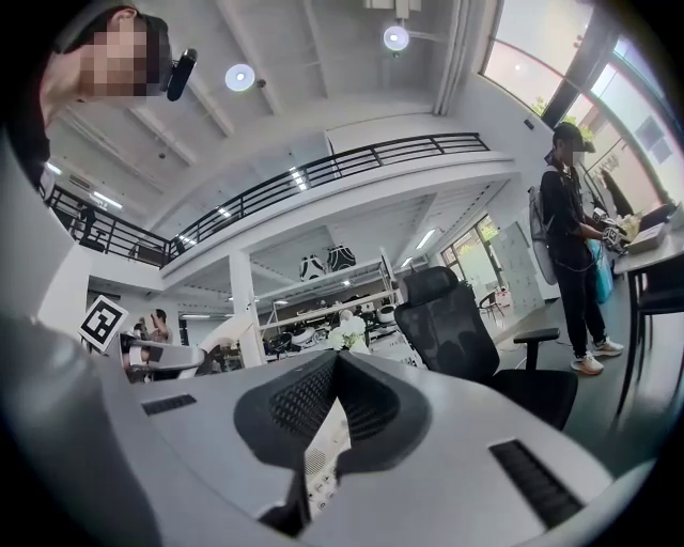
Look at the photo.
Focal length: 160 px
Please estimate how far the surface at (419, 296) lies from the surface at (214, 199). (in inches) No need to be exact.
roughly 232 inches
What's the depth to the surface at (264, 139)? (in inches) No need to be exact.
roughly 121 inches
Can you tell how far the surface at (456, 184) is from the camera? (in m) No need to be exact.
roughly 2.00 meters
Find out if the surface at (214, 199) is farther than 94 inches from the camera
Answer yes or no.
yes
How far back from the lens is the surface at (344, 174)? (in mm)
roughly 2512 millimeters
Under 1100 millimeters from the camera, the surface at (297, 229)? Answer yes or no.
no
